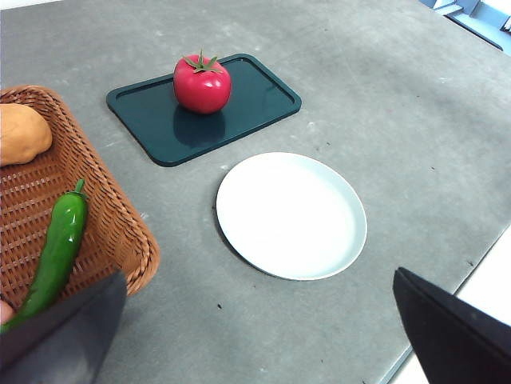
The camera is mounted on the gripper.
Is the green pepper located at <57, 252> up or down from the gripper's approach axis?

down

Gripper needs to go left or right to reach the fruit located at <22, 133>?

left

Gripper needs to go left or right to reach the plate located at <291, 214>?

right

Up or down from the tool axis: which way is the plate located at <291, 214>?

down

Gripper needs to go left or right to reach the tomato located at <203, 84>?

left

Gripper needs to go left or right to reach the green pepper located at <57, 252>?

left

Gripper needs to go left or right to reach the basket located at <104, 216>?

left

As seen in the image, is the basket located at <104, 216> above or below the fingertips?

above

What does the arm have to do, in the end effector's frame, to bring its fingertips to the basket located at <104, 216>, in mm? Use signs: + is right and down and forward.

-159, 80, 230

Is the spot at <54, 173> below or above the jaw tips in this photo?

above

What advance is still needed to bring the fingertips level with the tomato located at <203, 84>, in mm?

410

